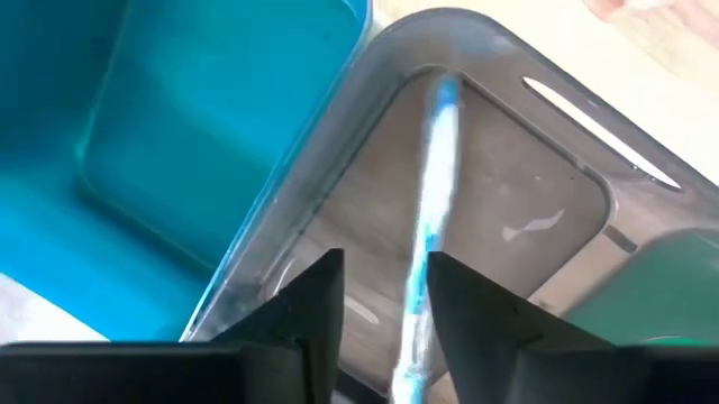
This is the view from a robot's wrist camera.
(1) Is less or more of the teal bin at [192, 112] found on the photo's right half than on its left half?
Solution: less
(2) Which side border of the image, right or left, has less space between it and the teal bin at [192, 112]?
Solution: left
